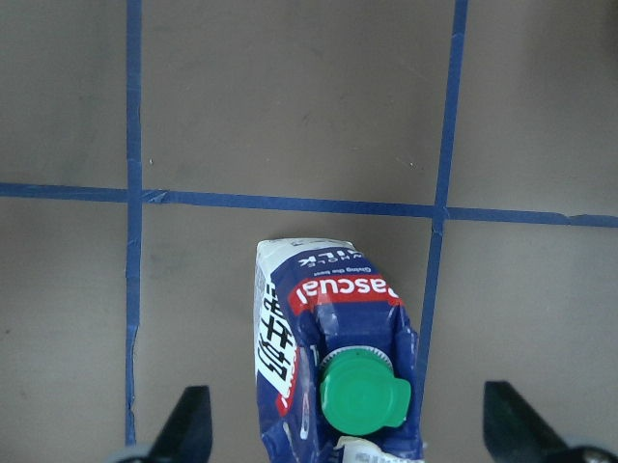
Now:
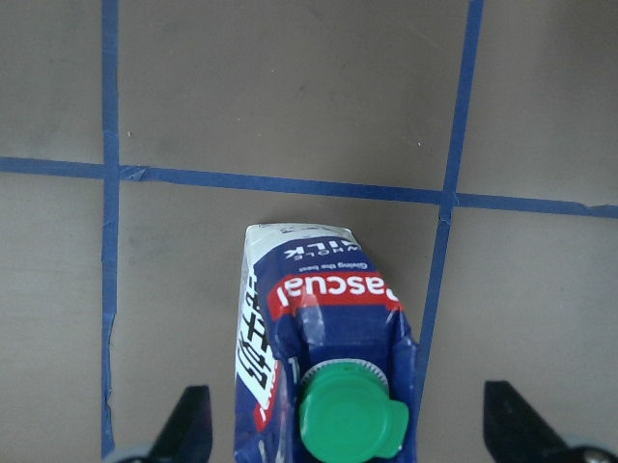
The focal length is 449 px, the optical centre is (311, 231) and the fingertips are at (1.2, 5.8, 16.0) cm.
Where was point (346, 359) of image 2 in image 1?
[357, 346]
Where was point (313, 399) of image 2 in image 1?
[331, 379]
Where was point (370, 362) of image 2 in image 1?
[377, 348]
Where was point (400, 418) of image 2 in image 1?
[404, 392]
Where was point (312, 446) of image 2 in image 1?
[332, 418]
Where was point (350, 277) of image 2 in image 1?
[357, 279]
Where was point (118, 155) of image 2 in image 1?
[141, 181]
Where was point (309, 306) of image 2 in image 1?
[324, 303]
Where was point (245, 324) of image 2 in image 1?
[264, 326]
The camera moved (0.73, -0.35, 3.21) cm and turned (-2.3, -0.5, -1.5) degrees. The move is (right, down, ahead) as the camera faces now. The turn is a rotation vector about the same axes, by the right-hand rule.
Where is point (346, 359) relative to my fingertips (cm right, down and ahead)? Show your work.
Same point in image 1: (357, 346)
Lens distortion: small
With the camera's turn undone = (357, 346) rotated by (2.3, 0.5, 1.5) degrees = (358, 328)
Shift in y = 328 − 359 = -31 px
Pixels from centre = 328 − 231 = 97 px
Depth = (focal length × move down − pixels from centre × move ahead) ÷ shift = (449 × (-0.35) − 97 × 3.21) ÷ (-31) = (-157.15 − 311.37) ÷ (-31) = -468.52 ÷ (-31) = 15.1 cm
Right of the camera = (x − centre x) × depth ÷ focal length = (346 − 311) × 15.1 ÷ 449 = 1.2 cm
Down from the camera = (y − centre y) × depth ÷ focal length = (359 − 231) × 15.1 ÷ 449 = 4.3 cm
From the fingertips = (right, down, depth) − fingertips = (1.2, 4.3, 15.1) − (1.2, 5.8, 16.0) = (0.0, -1.5, -0.9) cm
Would closing now pinch that exact spot? maybe
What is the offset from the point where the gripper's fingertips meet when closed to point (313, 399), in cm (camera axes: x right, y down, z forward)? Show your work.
Same point in image 1: (331, 379)
Lens distortion: small
With the camera's turn undone = (331, 379) rotated by (2.3, 0.5, 1.5) degrees = (331, 360)
Shift in y = 360 − 399 = -39 px
Pixels from centre = 360 − 231 = 129 px
Depth = (focal length × move down − pixels from centre × move ahead) ÷ shift = (449 × (-0.35) − 129 × 3.21) ÷ (-39) = (-157.15 − 414.09) ÷ (-39) = -571.24 ÷ (-39) = 14.6 cm
Right of the camera = (x − centre x) × depth ÷ focal length = (313 − 311) × 14.6 ÷ 449 = 0.1 cm
Down from the camera = (y − centre y) × depth ÷ focal length = (399 − 231) × 14.6 ÷ 449 = 5.5 cm
From the fingertips = (right, down, depth) − fingertips = (0.1, 5.5, 14.6) − (1.2, 5.8, 16.0) = (-1.1, -0.3, -1.4) cm
Would closing now pinch that exact spot? yes
